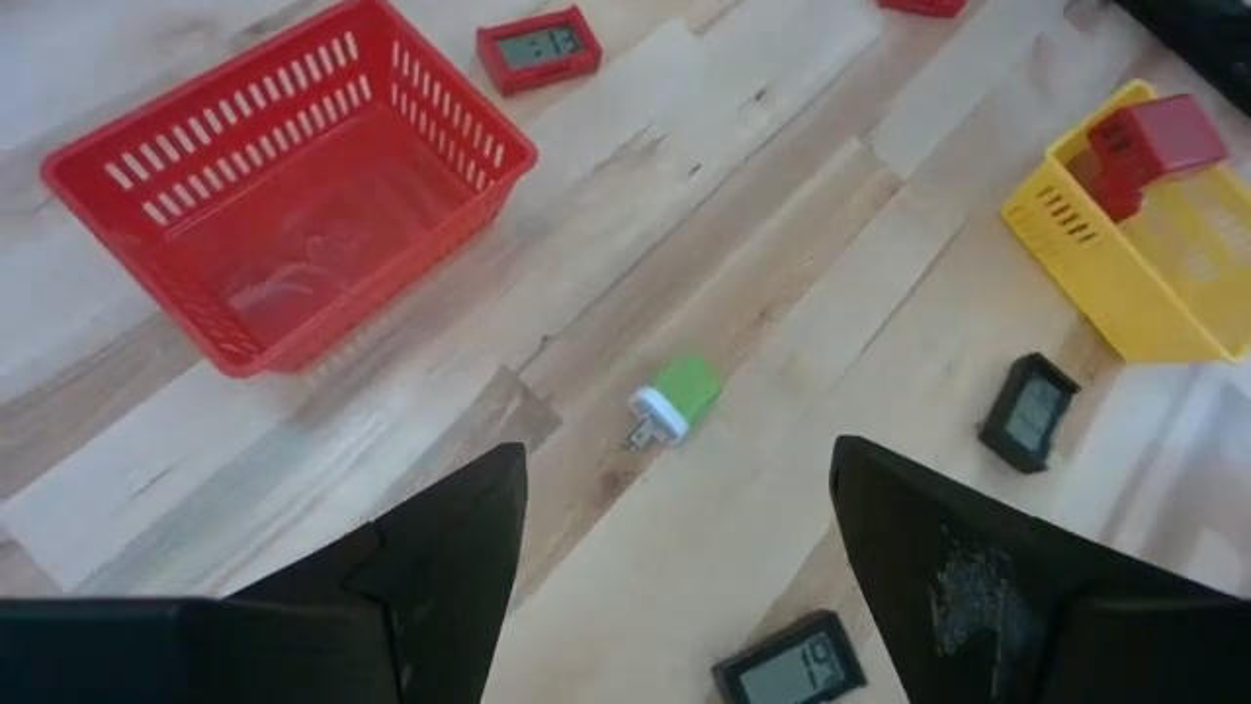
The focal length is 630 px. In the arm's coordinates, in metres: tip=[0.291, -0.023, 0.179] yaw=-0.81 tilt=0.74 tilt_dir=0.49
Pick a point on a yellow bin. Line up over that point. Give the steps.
Yellow bin: pixel (1130, 292)
Going straight down, the gripper lands at: (551, 548)
Error right in the image ≈ 0.319 m
Error up in the image ≈ 0.139 m
Image right, in the arm's axes = (cos(yaw), sin(yaw)) = (cos(-0.81), sin(-0.81)) = (0.689, -0.724)
Image up, in the arm's axes = (-sin(yaw), cos(yaw)) = (0.724, 0.689)
Move = error right × image right + error up × image up = 0.319 × (0.689, -0.724) + 0.139 × (0.724, 0.689) = (0.320, -0.135) m
Goal = tip + move = (0.291, -0.023) + (0.320, -0.135) = (0.611, -0.158) m
Length of the move = √(0.320² + (-0.135)²) = 0.347 m
Lined up before moving (within 0.02 m)? 0.347 ≥ 0.02, so no
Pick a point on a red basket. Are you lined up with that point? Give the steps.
Red basket: pixel (280, 192)
Going straight down, the gripper lands at: (551, 548)
Error right in the image ≈ -0.139 m
Error up in the image ≈ 0.161 m
Image right, in the arm's axes = (cos(yaw), sin(yaw)) = (cos(-0.81), sin(-0.81)) = (0.689, -0.724)
Image up, in the arm's axes = (-sin(yaw), cos(yaw)) = (0.724, 0.689)
Move = error right × image right + error up × image up = -0.139 × (0.689, -0.724) + 0.161 × (0.724, 0.689) = (0.021, 0.212) m
Goal = tip + move = (0.291, -0.023) + (0.021, 0.212) = (0.312, 0.189) m
Length of the move = √(0.021² + 0.212²) = 0.213 m
Lined up (within 0.02 m)? 0.213 ≥ 0.02, so no
